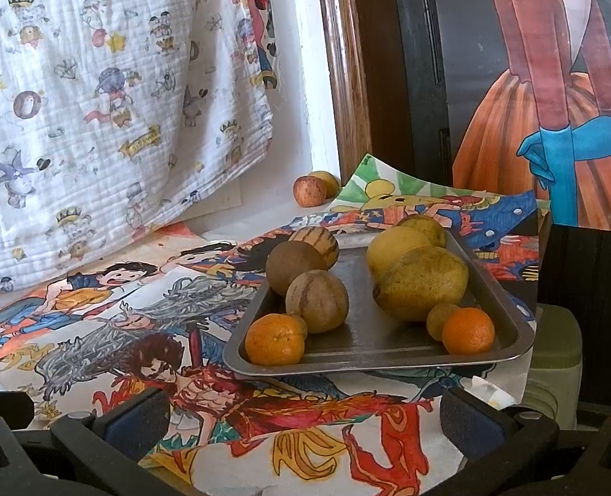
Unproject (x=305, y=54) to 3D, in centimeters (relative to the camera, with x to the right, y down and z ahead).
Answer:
(0.1, -41.3, 82.6)

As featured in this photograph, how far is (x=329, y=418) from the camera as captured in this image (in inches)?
7.99

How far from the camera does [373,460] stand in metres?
0.14

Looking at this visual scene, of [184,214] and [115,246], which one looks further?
[184,214]

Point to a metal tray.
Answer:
(379, 352)

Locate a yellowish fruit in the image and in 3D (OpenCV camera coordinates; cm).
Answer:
[327,181], at (4.2, -12.9, 81.3)

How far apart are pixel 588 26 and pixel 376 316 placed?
2.728 feet

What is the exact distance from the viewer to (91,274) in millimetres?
500

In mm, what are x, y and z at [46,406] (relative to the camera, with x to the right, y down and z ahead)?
(-157, 92, 206)

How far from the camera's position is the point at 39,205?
422 mm

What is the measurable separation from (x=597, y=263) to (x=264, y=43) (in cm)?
85.4

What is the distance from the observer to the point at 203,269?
463 millimetres

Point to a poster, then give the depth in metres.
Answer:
(575, 100), 0.724 metres

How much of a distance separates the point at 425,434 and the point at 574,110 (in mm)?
877

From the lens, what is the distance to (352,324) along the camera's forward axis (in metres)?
0.31

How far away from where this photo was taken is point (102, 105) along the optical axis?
1.559 ft

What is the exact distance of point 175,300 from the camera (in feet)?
1.29

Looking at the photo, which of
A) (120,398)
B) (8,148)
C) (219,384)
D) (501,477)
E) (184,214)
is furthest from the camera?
(184,214)

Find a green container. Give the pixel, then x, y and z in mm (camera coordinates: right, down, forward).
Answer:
(555,364), at (467, 205, 659)

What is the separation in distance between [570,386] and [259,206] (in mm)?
691

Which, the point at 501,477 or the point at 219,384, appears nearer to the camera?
the point at 501,477
